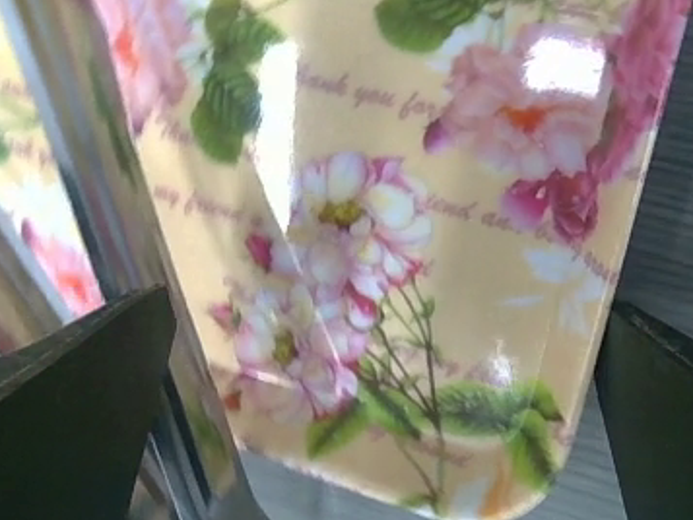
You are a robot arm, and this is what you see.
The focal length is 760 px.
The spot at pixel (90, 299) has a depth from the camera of 0.20 meters.
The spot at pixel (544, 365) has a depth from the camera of 0.15 meters.
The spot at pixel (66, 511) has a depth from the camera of 0.11 meters.
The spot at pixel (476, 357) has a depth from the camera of 0.16 meters.
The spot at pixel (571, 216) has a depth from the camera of 0.14 meters.
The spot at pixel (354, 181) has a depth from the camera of 0.16 meters.
